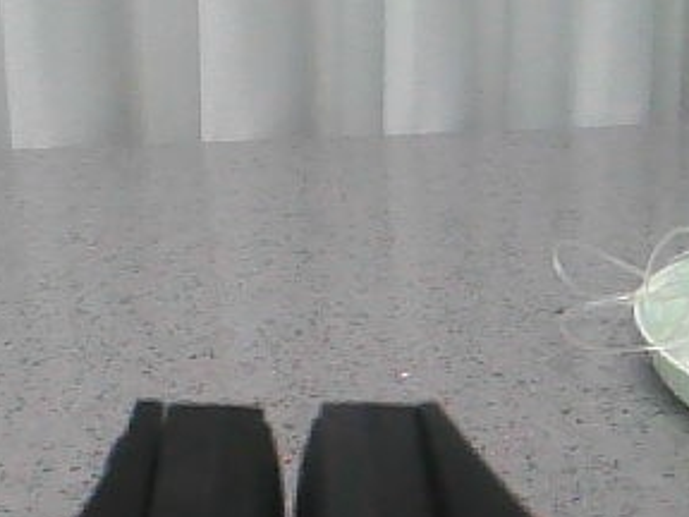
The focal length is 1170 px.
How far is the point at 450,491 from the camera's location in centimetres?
9.8

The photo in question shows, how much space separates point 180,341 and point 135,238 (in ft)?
0.480

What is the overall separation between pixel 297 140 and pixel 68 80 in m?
0.162

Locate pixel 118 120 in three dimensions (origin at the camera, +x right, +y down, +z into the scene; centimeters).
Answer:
(-15.8, -9.6, 80.8)

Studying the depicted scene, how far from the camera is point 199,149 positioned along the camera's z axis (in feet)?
2.575

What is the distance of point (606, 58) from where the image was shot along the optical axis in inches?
31.07

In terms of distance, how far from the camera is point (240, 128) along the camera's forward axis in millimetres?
798

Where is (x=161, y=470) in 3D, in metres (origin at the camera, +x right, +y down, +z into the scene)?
(-0.016, 0.018, 0.102)

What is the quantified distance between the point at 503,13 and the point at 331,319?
0.402m

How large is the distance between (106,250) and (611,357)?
0.263 m

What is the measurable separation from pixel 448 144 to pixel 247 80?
143mm

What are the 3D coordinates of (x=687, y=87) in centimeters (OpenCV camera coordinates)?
(23.7, -11.9, 82.2)

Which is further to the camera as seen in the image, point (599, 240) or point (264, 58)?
point (264, 58)

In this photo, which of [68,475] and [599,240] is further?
[599,240]

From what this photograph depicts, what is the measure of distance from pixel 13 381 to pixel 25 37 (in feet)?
1.317

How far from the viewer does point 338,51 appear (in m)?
0.796

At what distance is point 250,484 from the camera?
3.97 inches

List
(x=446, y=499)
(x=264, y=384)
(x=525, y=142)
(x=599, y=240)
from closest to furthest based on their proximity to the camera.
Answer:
(x=446, y=499)
(x=264, y=384)
(x=599, y=240)
(x=525, y=142)

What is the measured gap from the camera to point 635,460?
361 mm

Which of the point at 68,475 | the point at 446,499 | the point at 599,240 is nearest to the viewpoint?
the point at 446,499

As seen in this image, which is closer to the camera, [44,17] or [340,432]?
[340,432]

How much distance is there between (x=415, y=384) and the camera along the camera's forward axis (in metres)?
0.416

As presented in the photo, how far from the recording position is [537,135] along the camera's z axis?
0.781m
